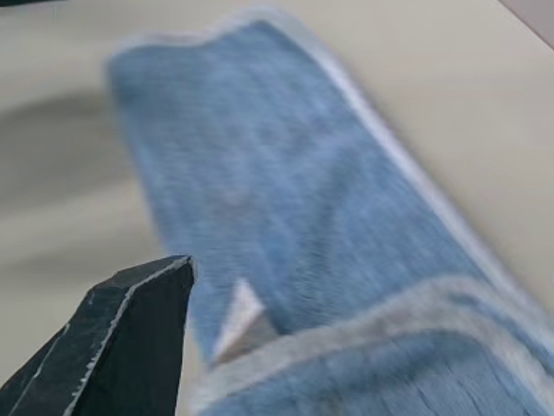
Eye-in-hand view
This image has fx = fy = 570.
Operator: Is the camera closer to the surface at (101,287) than to the surface at (148,215)?
Robot: yes
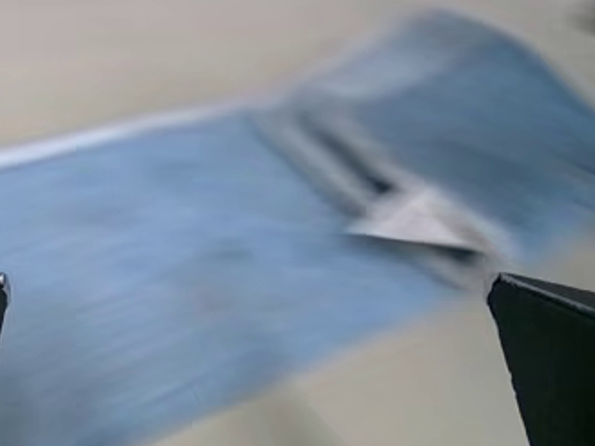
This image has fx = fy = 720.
Operator: Is the camera closer to the surface at (463,214) than to the surface at (296,412)?
Robot: no
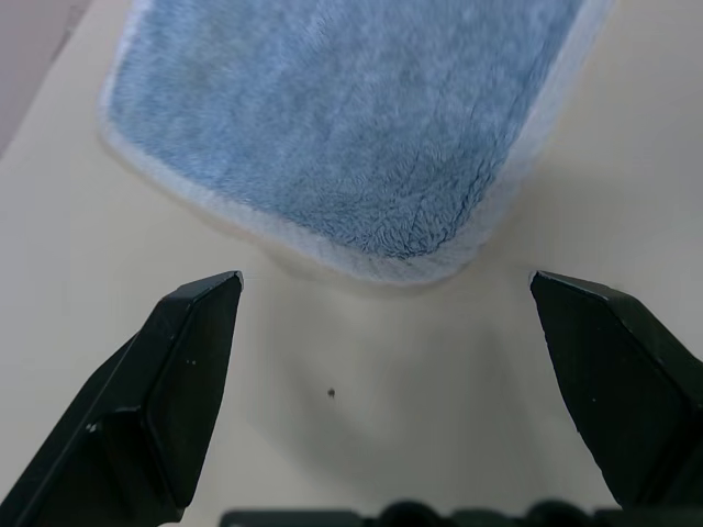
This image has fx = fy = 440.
Operator: Is the camera closer to the surface at (622,357) than to the surface at (501,34)?
Robot: yes
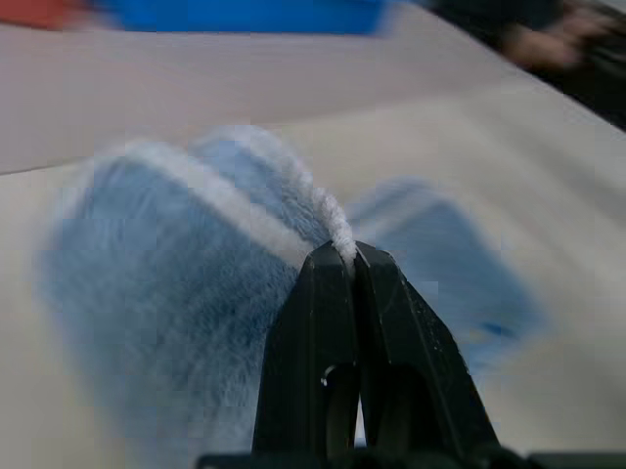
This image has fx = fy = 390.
Operator: Is the camera closer to the surface at (511,363) than to the surface at (293,296)?
Robot: no
